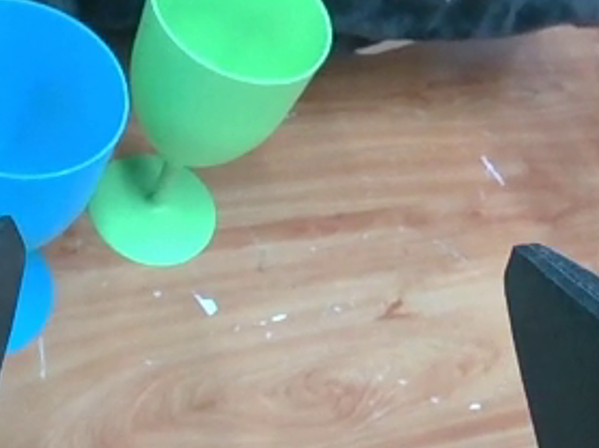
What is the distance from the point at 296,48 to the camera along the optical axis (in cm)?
38.8

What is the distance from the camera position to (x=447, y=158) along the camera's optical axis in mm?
602

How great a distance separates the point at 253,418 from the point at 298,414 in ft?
0.085

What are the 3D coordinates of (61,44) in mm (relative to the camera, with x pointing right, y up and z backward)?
(-94, 71, -325)

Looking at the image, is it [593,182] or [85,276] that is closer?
[85,276]

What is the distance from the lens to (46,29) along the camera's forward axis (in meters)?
0.321

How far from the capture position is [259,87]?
13.37 inches

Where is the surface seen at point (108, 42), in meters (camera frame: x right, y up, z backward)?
(-0.101, 0.097, -0.436)

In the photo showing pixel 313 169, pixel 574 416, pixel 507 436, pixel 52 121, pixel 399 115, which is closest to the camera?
pixel 574 416

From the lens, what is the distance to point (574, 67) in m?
0.721

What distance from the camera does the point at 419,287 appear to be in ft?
1.741

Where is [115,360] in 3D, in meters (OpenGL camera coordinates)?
(-0.094, -0.069, -0.431)

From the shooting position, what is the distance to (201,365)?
1.472 ft

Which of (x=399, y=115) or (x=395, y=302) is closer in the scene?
(x=395, y=302)

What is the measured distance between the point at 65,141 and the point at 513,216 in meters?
0.351

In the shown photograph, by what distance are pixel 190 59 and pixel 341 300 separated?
21.4cm

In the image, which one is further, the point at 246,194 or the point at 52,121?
the point at 246,194

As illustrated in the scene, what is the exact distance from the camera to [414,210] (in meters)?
0.564

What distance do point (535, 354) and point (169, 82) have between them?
244 mm

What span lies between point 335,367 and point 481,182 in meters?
0.199

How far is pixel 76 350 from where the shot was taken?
42.7 centimetres

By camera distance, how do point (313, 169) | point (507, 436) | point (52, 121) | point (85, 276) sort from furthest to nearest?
point (313, 169) > point (507, 436) > point (85, 276) > point (52, 121)

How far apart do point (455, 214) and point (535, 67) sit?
198 millimetres
